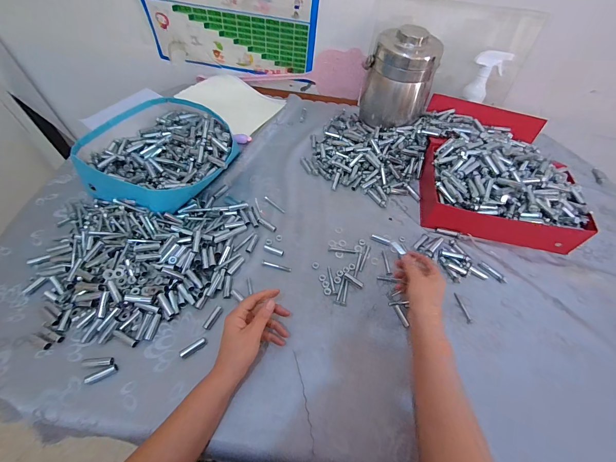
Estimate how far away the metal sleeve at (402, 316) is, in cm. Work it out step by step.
Edge pixels: (396, 305), (407, 328)
True size ≈ 4.4 cm
Size in the image = √((407 - 396)² + (328 - 305)²) = 25 px
Focal length ≈ 290 px
Distance from the camera = focal length × true size / size in the image = 290 × 4.4 / 25 = 51.0 cm
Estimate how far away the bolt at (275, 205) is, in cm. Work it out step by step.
Edge pixels: (264, 196), (284, 213)
True size ≈ 5.6 cm
Size in the image = √((284 - 264)² + (213 - 196)²) = 26 px
Distance from the camera = focal length × true size / size in the image = 290 × 5.6 / 26 = 62.5 cm
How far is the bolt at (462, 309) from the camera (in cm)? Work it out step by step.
Edge pixels: (455, 292), (470, 323)
True size ≈ 6.1 cm
Size in the image = √((470 - 455)² + (323 - 292)²) = 34 px
Distance from the camera = focal length × true size / size in the image = 290 × 6.1 / 34 = 52.0 cm
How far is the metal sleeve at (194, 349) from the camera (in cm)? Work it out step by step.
Edge pixels: (179, 357), (206, 339)
True size ≈ 5.0 cm
Size in the image = √((206 - 179)² + (357 - 339)²) = 32 px
Distance from the camera = focal length × true size / size in the image = 290 × 5.0 / 32 = 45.3 cm
